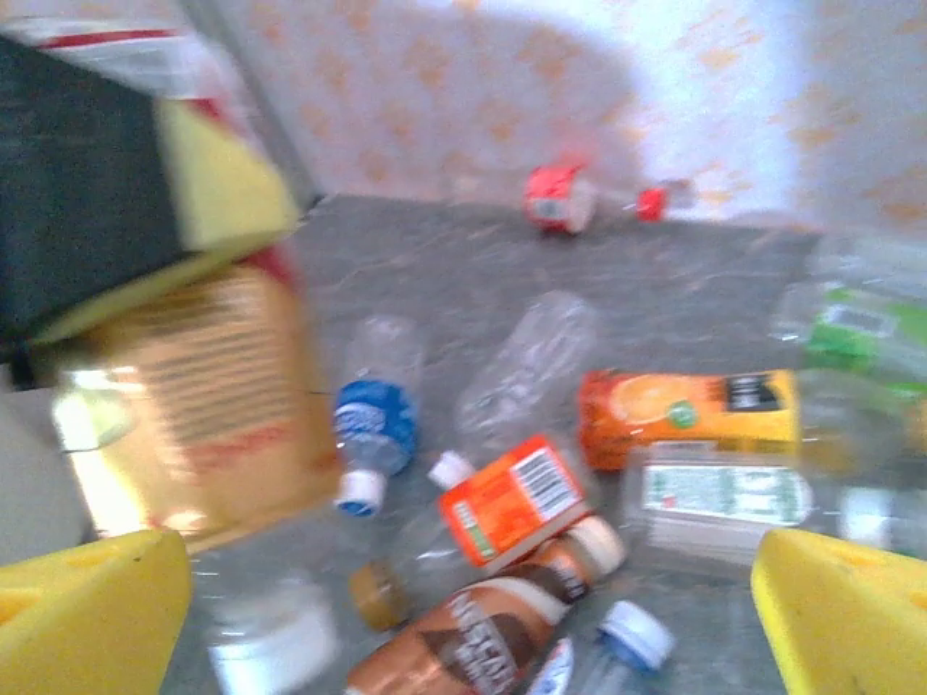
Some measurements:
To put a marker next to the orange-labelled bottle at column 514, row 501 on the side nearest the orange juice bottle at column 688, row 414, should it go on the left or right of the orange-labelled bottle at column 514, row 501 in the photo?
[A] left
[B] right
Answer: [B]
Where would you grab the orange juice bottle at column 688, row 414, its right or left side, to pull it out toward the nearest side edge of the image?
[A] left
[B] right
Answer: [B]
